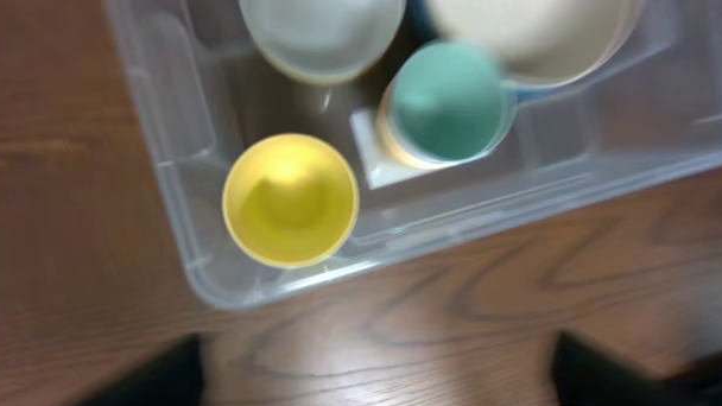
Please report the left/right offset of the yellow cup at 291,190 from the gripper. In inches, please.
2.0 in to the left.
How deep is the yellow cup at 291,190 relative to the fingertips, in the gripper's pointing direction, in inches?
6.3 in.
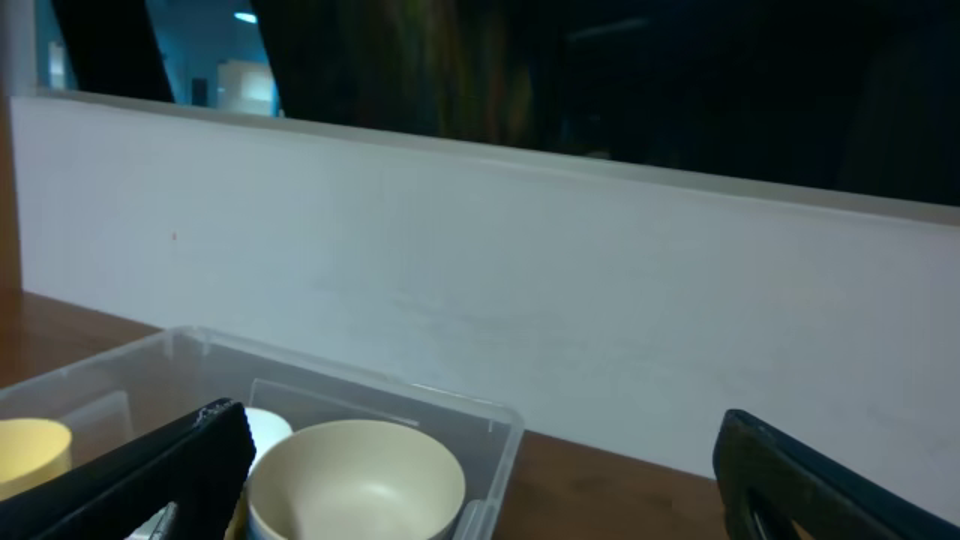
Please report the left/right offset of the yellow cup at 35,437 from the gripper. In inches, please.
12.1 in to the left.
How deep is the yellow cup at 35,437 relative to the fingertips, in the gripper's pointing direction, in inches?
7.1 in.
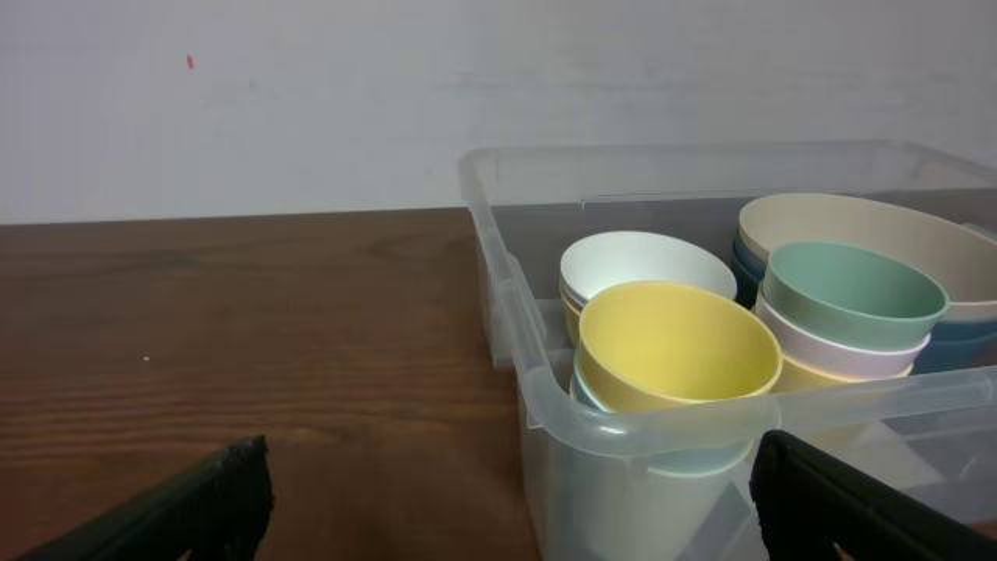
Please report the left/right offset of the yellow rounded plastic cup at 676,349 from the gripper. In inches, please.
3.1 in to the right.
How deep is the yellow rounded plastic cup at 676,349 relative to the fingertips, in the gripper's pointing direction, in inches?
4.7 in.
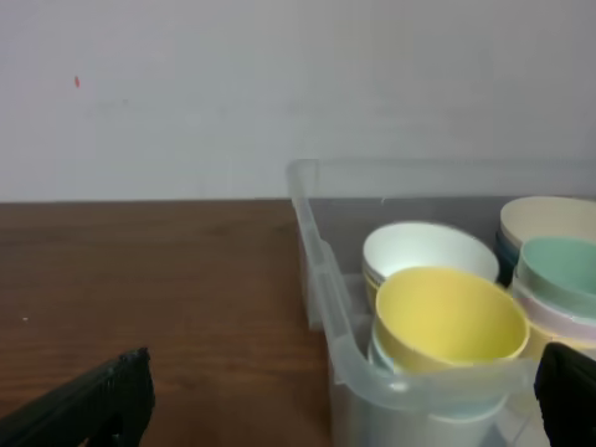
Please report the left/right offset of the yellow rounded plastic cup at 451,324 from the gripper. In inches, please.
2.6 in to the right.
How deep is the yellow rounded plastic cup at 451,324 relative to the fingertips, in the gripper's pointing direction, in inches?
4.5 in.
